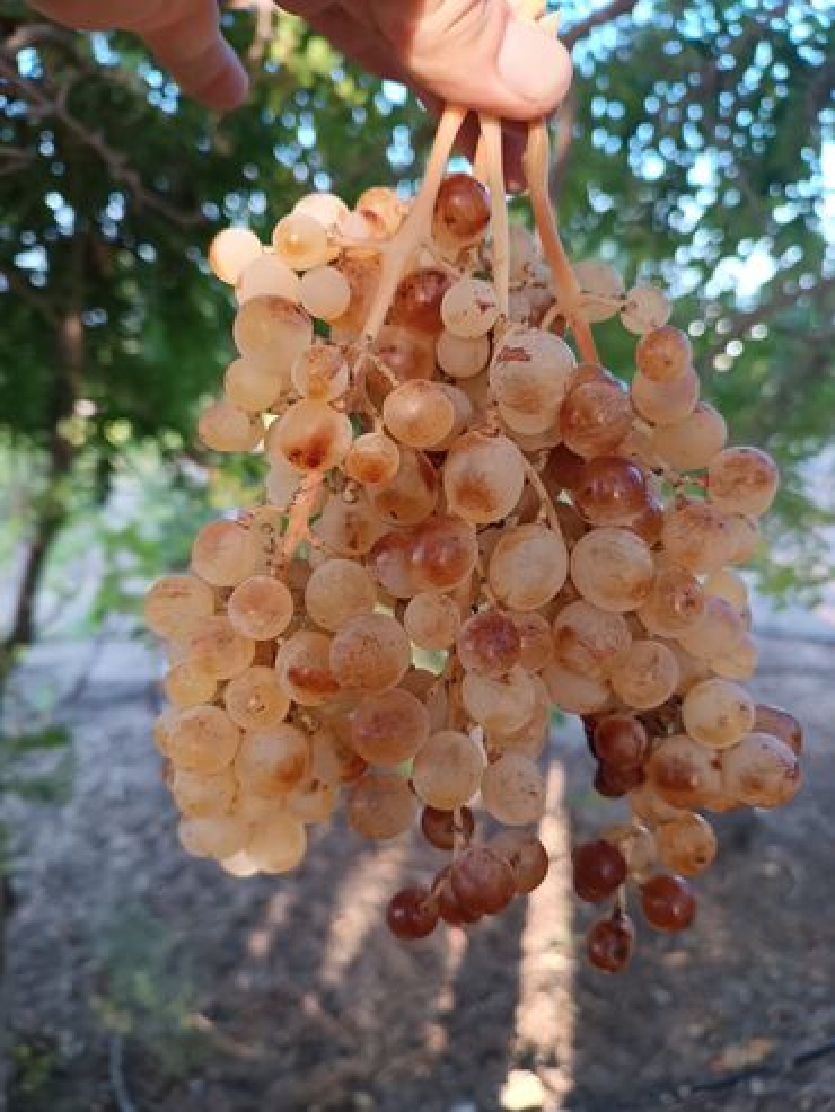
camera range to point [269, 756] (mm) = 376
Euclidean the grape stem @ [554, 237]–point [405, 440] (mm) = 68
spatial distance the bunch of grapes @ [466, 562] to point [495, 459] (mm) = 23
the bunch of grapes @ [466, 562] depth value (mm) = 356
